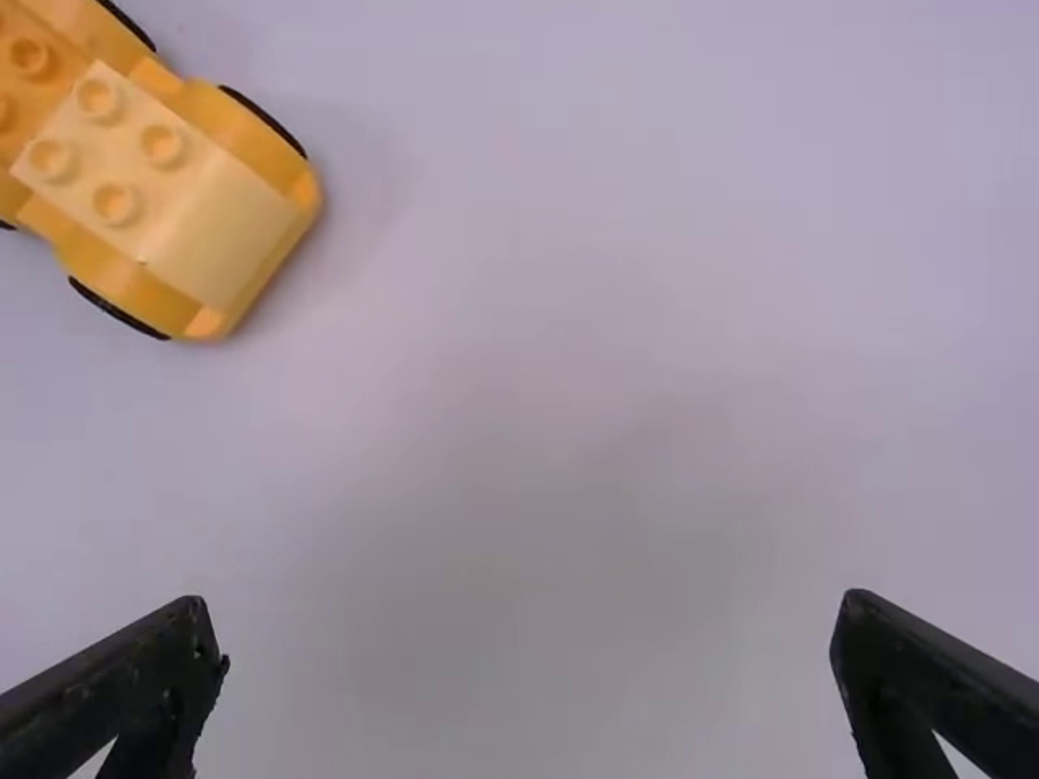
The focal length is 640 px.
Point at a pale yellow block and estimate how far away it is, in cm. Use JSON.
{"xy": [114, 161], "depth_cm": 13.5}
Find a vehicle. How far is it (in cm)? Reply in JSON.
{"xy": [171, 195], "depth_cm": 13.8}
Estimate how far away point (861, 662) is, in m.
0.087
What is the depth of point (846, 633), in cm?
9.1
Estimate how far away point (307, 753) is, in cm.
17.2
